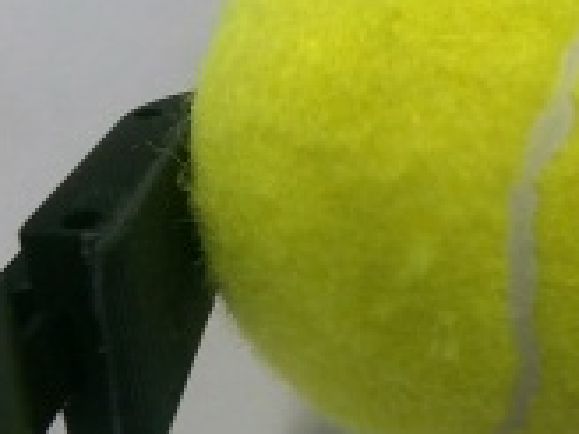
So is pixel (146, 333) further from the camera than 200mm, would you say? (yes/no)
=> no
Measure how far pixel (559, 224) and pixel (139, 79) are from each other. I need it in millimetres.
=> about 164mm
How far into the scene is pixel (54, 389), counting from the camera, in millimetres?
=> about 73mm
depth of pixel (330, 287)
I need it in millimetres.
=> about 62mm
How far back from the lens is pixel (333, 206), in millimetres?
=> about 59mm
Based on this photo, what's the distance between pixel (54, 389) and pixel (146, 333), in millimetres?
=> about 9mm
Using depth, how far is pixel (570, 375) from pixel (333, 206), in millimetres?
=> about 23mm
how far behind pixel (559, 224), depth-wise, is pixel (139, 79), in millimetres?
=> about 150mm
